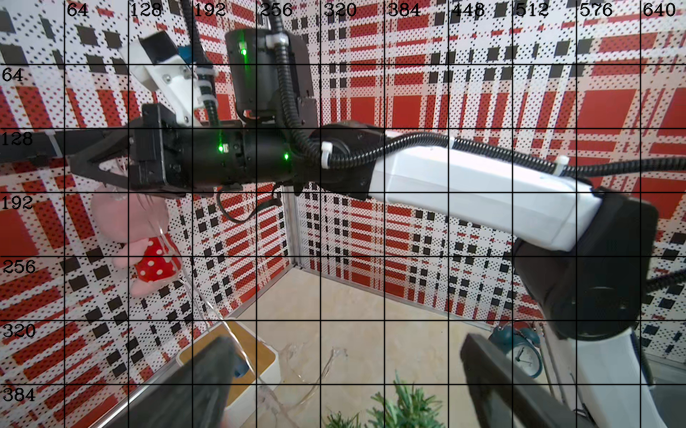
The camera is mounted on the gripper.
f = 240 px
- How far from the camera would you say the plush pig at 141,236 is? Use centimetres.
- about 38.0 centimeters
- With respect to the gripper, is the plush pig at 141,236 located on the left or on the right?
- left
